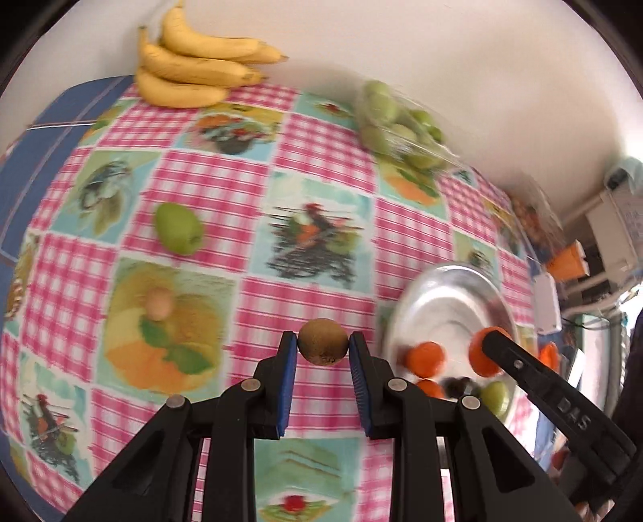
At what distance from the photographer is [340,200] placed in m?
0.260

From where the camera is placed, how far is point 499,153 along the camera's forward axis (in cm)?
37.1

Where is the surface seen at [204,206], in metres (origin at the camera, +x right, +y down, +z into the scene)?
(-0.110, -0.066, 0.209)

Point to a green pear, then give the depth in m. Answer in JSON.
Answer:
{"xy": [179, 234], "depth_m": 0.164}

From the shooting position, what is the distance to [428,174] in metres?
0.341

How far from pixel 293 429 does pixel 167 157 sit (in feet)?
0.970

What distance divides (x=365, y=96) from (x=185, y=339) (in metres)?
0.354

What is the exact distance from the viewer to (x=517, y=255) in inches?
14.43

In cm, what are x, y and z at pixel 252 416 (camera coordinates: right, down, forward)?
(-2.2, 4.6, 6.9)

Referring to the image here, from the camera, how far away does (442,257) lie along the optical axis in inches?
11.24

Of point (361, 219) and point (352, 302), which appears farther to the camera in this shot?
point (361, 219)

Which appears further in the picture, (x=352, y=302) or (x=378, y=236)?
(x=378, y=236)

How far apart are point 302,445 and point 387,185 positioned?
300mm

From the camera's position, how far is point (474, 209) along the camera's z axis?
0.354m

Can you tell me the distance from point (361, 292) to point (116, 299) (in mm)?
226

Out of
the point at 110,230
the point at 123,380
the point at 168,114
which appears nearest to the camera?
the point at 123,380

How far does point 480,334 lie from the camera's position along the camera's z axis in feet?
0.486

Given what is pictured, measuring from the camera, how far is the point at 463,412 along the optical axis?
2.47 inches

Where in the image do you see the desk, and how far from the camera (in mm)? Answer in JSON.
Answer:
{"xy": [322, 153], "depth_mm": 276}
